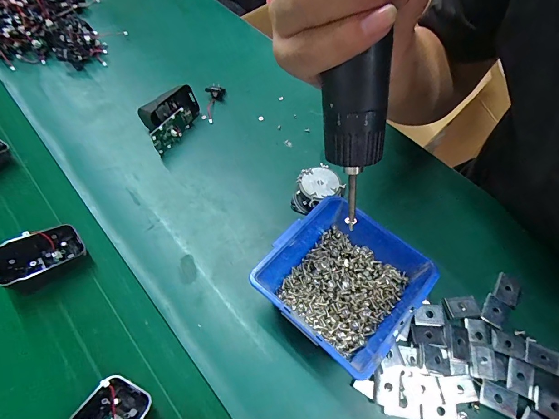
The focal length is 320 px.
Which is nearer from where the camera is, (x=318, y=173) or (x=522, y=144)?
(x=522, y=144)

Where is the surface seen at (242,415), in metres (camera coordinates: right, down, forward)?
(-0.029, 0.163, 0.254)

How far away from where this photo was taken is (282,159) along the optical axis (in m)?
0.395

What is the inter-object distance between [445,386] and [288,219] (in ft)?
0.672

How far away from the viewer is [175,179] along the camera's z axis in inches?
14.59

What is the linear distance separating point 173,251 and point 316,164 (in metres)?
0.190

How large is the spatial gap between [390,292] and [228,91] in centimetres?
33.3

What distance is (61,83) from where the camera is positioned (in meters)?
0.454

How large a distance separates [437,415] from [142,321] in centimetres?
26.0

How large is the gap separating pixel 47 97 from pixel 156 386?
390mm

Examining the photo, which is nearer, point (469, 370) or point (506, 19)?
point (506, 19)

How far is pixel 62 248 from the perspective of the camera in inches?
12.64

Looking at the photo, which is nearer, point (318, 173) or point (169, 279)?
point (169, 279)

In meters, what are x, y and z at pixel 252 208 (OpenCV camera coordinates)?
(-0.030, -0.001, 0.358)

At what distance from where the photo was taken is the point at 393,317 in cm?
26.5

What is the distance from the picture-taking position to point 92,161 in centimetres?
38.1

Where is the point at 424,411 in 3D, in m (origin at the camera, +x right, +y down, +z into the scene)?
(0.115, 0.160, 0.251)

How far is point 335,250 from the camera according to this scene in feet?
1.010

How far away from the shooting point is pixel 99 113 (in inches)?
16.45

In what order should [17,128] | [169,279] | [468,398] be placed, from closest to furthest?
[468,398] < [169,279] < [17,128]

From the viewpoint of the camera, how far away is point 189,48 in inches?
19.55

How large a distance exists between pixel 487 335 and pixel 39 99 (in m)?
0.574

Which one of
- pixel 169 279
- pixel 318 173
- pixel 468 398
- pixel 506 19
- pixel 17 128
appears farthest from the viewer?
pixel 17 128
